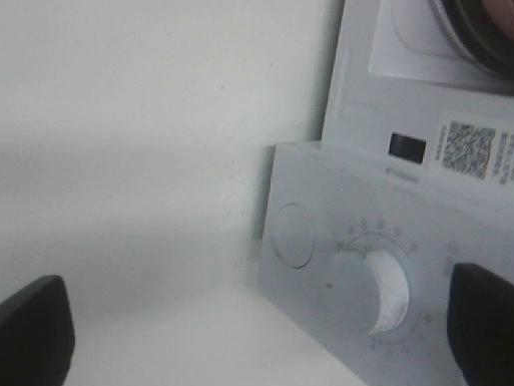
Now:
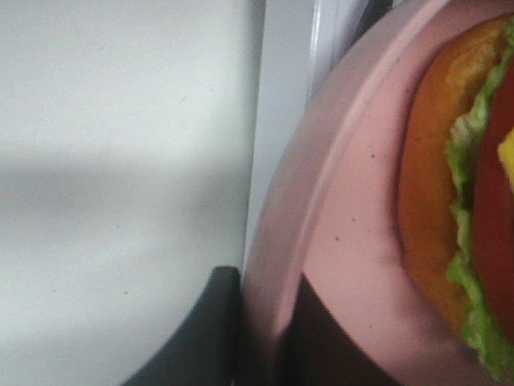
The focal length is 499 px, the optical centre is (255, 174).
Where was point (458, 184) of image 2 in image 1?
out of view
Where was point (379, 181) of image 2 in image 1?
out of view
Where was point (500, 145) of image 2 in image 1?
out of view
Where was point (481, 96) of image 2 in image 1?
out of view
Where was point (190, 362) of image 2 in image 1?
on the gripper
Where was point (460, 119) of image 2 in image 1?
out of view
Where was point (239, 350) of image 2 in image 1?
on the gripper
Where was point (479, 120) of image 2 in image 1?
out of view
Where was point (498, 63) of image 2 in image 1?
out of view
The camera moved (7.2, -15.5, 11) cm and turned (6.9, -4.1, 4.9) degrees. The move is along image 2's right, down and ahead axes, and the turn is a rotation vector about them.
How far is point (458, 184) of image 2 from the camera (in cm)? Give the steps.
In image 1: out of view, so can't triangulate
Depth ≈ 13.0 cm
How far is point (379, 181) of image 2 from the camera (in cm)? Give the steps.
In image 1: out of view, so can't triangulate
Depth ≈ 14.5 cm
